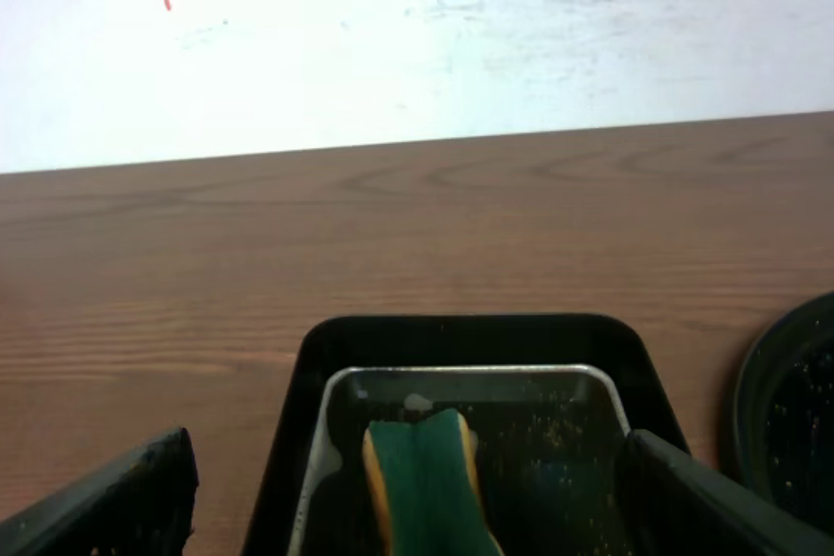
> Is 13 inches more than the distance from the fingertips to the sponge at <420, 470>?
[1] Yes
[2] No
1
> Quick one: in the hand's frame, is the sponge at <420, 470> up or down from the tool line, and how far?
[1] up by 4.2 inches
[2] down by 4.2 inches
2
